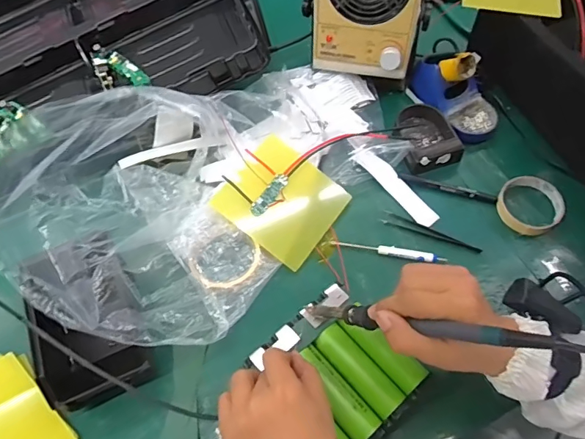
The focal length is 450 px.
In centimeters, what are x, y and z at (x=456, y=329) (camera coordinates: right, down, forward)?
(12.5, 8.4, 33.7)

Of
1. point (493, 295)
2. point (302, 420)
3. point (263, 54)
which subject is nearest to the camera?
point (302, 420)

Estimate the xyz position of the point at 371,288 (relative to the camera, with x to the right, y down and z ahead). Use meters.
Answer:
(0.098, 0.085, 0.552)

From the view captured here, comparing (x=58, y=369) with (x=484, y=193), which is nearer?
(x=58, y=369)

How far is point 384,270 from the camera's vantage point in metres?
0.56

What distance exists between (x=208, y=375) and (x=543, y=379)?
13.42 inches

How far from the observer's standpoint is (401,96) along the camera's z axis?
2.298 feet

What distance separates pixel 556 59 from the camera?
567 mm

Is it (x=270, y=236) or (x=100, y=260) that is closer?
(x=100, y=260)

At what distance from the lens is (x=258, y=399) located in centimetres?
35.5

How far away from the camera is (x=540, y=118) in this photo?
2.089 feet

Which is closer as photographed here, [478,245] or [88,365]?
[88,365]

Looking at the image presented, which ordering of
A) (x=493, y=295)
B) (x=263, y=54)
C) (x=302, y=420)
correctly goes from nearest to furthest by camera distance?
(x=302, y=420) < (x=493, y=295) < (x=263, y=54)

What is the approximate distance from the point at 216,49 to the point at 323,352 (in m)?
0.43

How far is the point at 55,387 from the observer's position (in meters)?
0.47

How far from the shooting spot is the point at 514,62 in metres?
0.64

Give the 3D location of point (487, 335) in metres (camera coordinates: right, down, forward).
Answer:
(0.141, 0.083, 0.319)

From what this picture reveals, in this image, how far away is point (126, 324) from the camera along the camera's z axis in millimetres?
466

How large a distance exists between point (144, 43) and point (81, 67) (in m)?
0.10

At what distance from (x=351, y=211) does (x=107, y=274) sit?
0.31m

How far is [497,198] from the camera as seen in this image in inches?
23.30

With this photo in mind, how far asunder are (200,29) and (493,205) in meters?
0.48

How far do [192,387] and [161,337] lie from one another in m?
0.07
